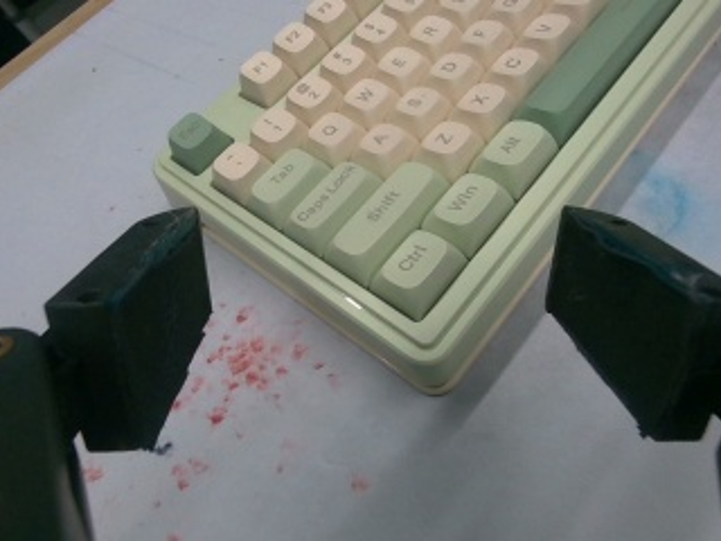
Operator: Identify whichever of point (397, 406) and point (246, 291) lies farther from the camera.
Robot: Point (246, 291) is deeper.
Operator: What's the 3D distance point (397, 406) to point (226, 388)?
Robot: Roughly 5.8 cm.
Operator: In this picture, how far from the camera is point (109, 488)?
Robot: It's about 15.4 cm away.
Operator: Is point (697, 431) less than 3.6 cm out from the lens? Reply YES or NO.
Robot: NO.
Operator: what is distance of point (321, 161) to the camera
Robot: Somewhere near 16.7 cm.
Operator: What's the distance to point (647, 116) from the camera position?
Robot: It's roughly 15.9 cm from the lens.
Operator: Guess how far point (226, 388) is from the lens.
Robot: Estimated at 16.1 cm.
